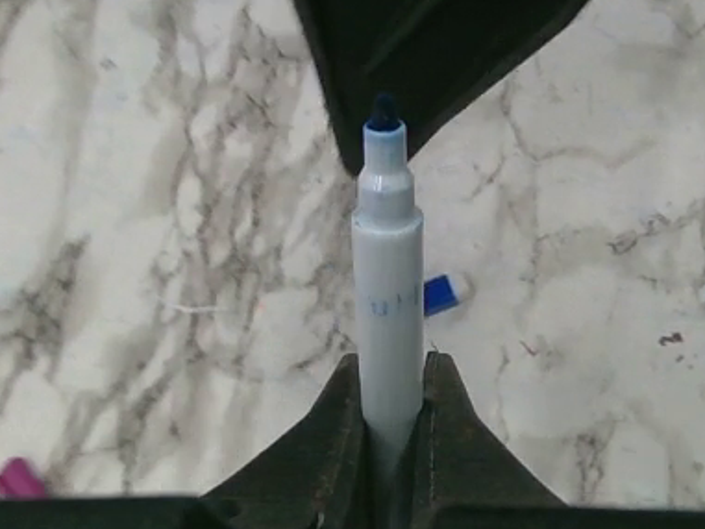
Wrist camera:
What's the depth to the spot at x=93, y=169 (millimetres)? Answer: Roughly 395 millimeters
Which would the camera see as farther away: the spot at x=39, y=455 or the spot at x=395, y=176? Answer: The spot at x=39, y=455
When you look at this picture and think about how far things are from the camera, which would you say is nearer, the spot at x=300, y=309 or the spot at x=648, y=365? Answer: The spot at x=648, y=365
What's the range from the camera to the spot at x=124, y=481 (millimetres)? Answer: Roughly 329 millimeters
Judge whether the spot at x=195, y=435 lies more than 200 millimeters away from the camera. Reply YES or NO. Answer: YES
